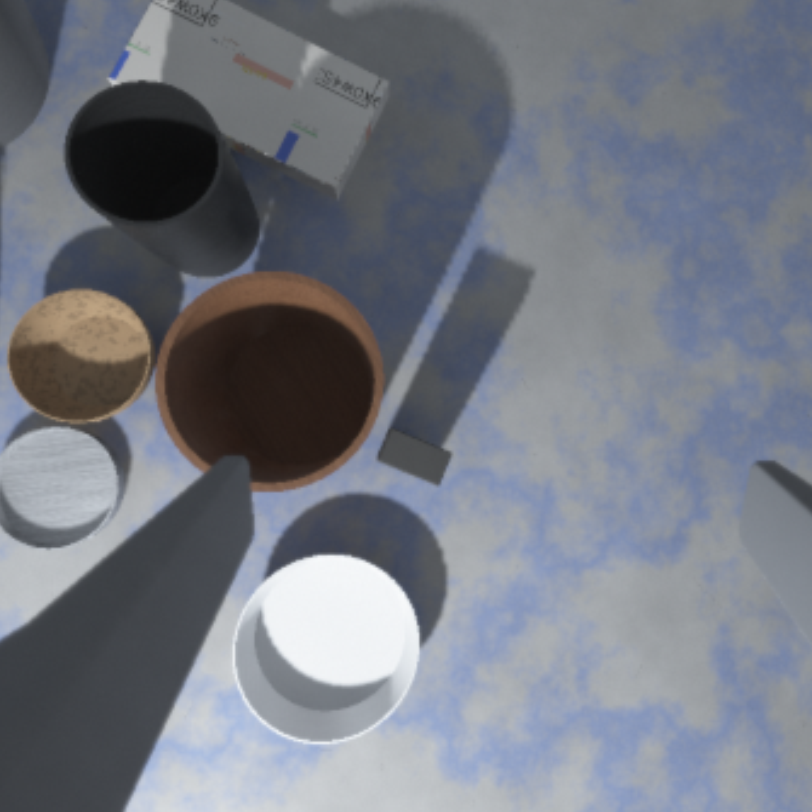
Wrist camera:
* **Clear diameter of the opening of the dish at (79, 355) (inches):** 3.0 inches
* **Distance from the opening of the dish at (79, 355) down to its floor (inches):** 1.1 inches
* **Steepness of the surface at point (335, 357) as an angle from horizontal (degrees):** 1 deg
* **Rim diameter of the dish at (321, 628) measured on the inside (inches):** 4.2 inches
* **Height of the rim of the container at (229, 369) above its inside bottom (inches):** 4.4 inches
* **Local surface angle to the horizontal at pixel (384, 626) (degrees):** 0 deg
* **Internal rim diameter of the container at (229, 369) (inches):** 3.8 inches
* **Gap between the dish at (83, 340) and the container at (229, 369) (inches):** 1.4 inches
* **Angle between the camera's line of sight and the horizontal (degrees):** 87 deg
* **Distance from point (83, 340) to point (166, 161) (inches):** 4.8 inches
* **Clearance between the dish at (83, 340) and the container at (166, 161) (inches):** 1.3 inches
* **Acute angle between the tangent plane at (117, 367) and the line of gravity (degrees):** 90 deg
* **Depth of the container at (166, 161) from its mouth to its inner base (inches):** 4.2 inches
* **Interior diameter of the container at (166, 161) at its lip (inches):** 2.7 inches
